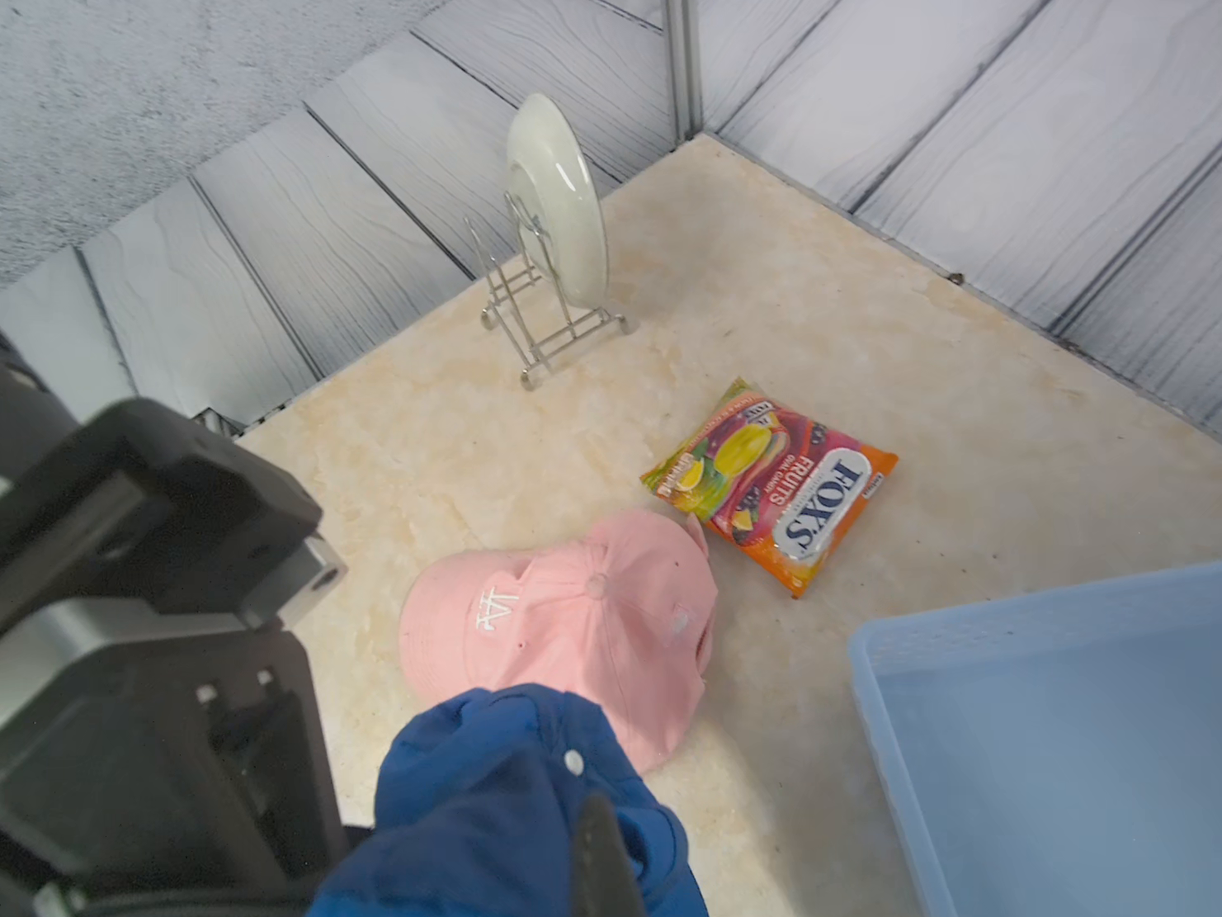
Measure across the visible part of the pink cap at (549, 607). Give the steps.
Real size ≈ 24.9 cm
Opposite edges: (426, 569), (708, 658)
Size in pixels = √((708 − 426)² + (658 − 569)²) = 296 px
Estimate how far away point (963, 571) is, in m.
0.39
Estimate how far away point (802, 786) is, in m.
0.36
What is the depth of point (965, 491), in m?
0.41
